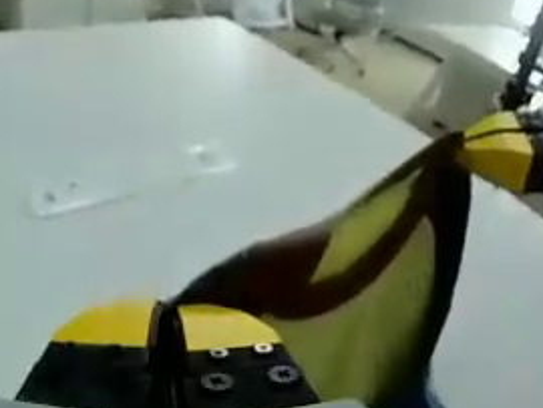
How much depth separates pixel [75, 230] from pixel [270, 230]?
(A) 1.9 centimeters (B) 19.9 centimeters (C) 4.2 centimeters (D) 9.2 centimeters
Answer: D
what depth is pixel [471, 11] at
(A) 423.4 centimeters (B) 219.0 centimeters (C) 818.5 centimeters
Answer: A
Say how much deeper pixel [236, 141] sits than pixel [127, 230].
(A) 20.5 centimeters (B) 35.5 centimeters
Answer: A
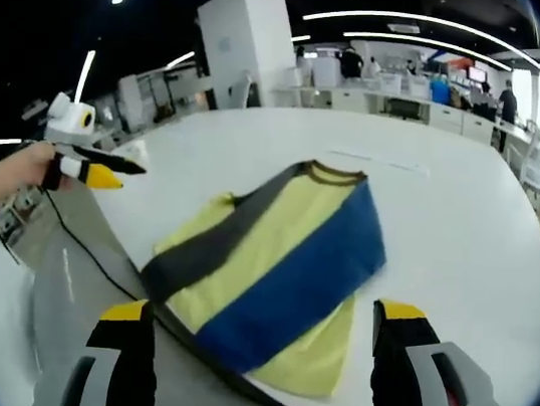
How much depth separates pixel [265, 284] from pixel [281, 237]?
(A) 4.3 centimeters (B) 2.6 centimeters (C) 7.0 centimeters (D) 1.6 centimeters
Answer: C
what depth is pixel [378, 205] at
(A) 18.4 centimeters (B) 37.7 centimeters
Answer: B
Say how much deeper pixel [109, 95] sits than pixel [403, 169].
(A) 340.9 centimeters (B) 560.1 centimeters
Answer: A
